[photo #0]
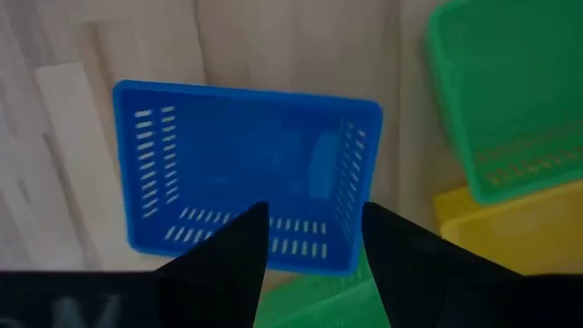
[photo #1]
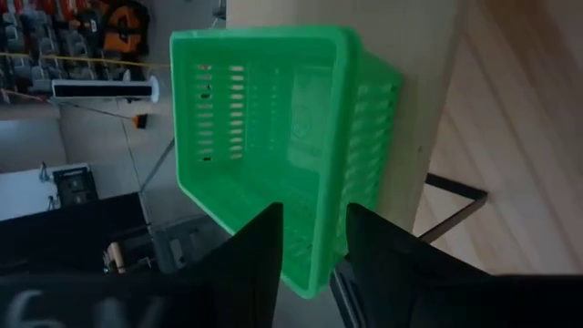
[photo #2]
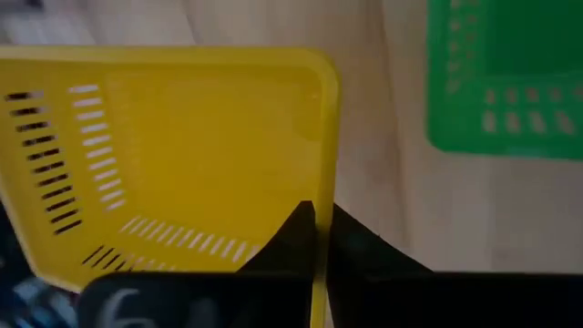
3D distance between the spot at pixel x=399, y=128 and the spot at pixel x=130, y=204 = 17 centimetres
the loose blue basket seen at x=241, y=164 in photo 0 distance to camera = 23 centimetres
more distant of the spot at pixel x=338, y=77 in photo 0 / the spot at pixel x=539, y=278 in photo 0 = The spot at pixel x=338, y=77 in photo 0
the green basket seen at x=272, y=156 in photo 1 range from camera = 23 centimetres
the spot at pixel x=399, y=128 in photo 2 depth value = 17 centimetres
